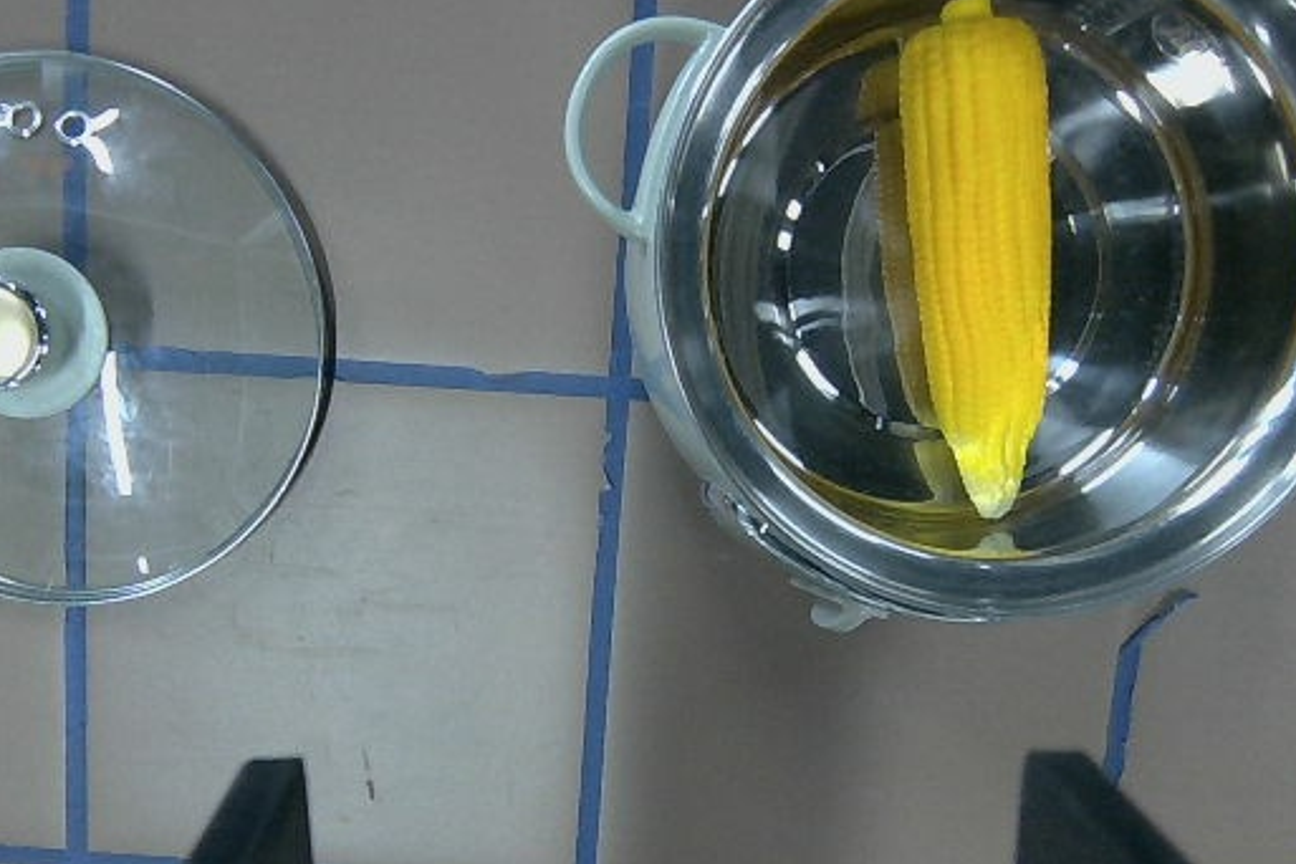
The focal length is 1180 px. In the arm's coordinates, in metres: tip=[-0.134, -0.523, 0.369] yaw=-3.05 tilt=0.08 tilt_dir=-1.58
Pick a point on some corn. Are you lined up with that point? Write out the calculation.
Corn: pixel (973, 92)
Spot straight below the gripper: (616, 484)
Gap right in the image ~ 0.124 m
Gap up in the image ~ 0.145 m
Image right, in the arm's axes = (cos(yaw), sin(yaw)) = (cos(-3.05), sin(-3.05)) = (-0.996, -0.091)
Image up, in the arm's axes = (-sin(yaw), cos(yaw)) = (0.091, -0.996)
Move = gap right * image right + gap up * image up = 0.124 * (-0.996, -0.091) + 0.145 * (0.091, -0.996) = (-0.110, -0.156) m
Target = tip + move = (-0.134, -0.523) + (-0.110, -0.156) = (-0.244, -0.679) m
Distance to move = sqrt((-0.110)**2 + (-0.156)**2) = 0.191 m
Lined up (within 0.02 m)? 0.191 >= 0.02, so no
